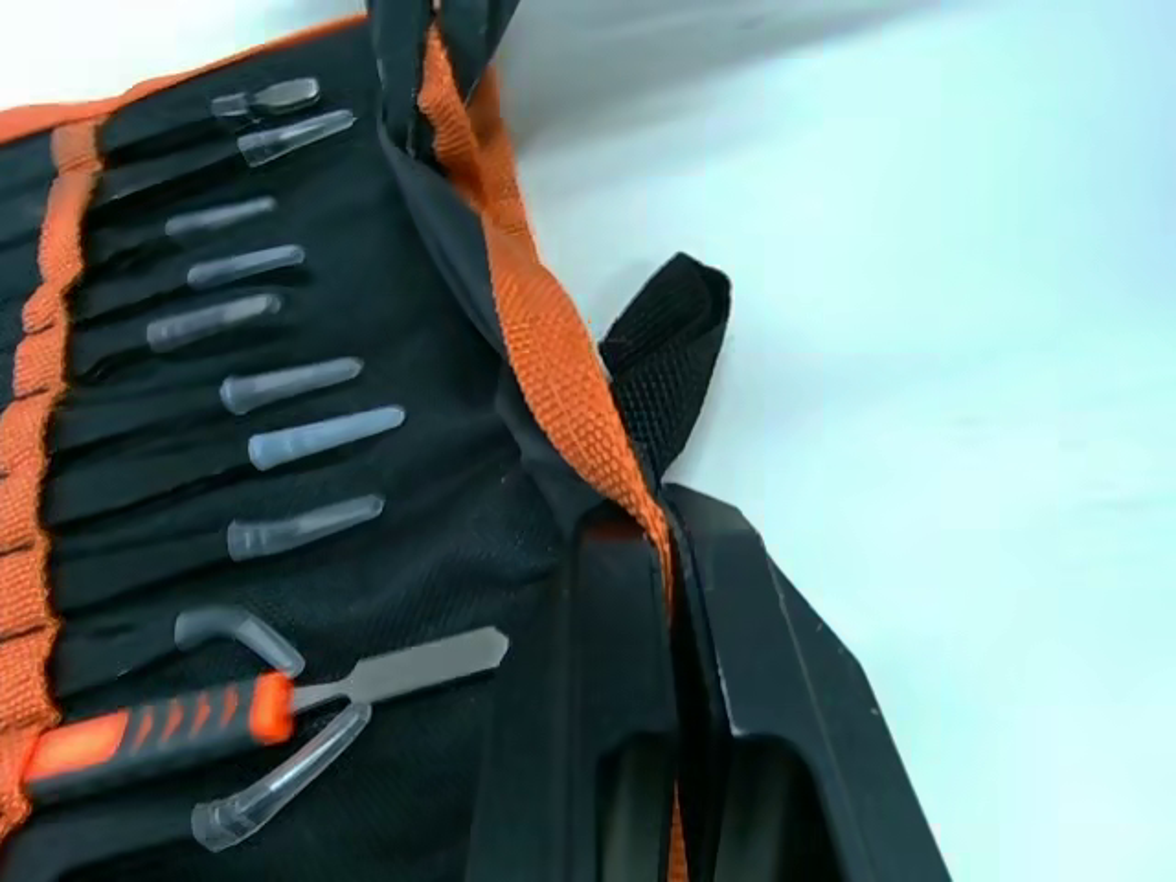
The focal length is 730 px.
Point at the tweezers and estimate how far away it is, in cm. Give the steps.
Location: (276, 377)
Endpoints: (52, 430), (363, 364)
Size in pixels = sqrt((363 - 52)**2 + (430 - 364)**2) = 318 px
True size ~ 6.4 cm
Distance = focal length * true size / size in pixels = 730 * 6.4 / 318 = 14.7 cm
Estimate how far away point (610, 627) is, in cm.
6.4
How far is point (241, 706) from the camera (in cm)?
10.8
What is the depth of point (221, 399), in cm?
13.9
